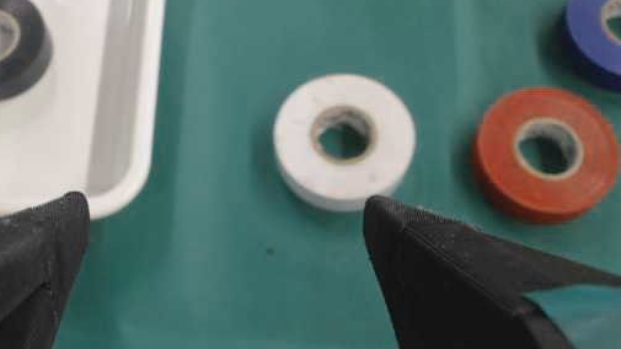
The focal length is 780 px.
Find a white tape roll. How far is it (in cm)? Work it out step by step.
Pixel: (335, 183)
Edges: (274, 143), (415, 143)
Apparent span = 415 − 274 = 141 px
Physical span ≈ 7.6 cm
Distance = focal length × physical span ÷ apparent span = 780 × 7.6 ÷ 141 = 42.0 cm
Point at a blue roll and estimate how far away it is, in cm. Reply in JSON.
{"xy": [594, 5], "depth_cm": 45.8}
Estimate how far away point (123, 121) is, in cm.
45.7
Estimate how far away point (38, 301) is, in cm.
14.1
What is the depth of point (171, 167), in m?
0.45
